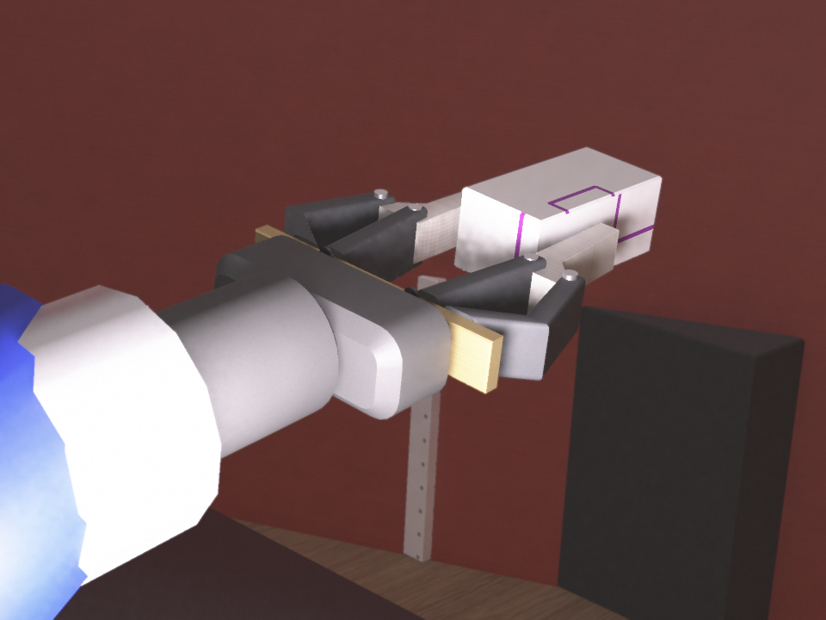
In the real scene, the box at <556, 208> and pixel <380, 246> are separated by 0.06 m, point to point.
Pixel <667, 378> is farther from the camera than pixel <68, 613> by 1.84 m.
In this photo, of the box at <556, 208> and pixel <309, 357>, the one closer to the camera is pixel <309, 357>.
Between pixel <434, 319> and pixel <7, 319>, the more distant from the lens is pixel <434, 319>.
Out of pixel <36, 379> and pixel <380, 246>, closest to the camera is pixel <36, 379>.
